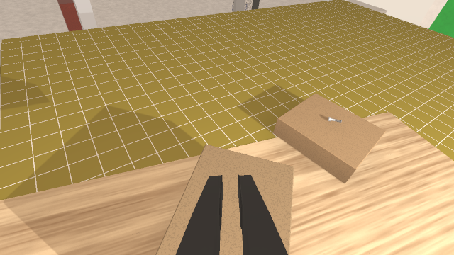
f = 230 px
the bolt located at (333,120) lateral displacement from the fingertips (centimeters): right 13.8
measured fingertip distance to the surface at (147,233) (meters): 0.127
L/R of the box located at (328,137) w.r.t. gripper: right
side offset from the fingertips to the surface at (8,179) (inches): left 9.0
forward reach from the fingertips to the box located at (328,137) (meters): 0.153
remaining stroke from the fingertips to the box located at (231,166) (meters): 0.058
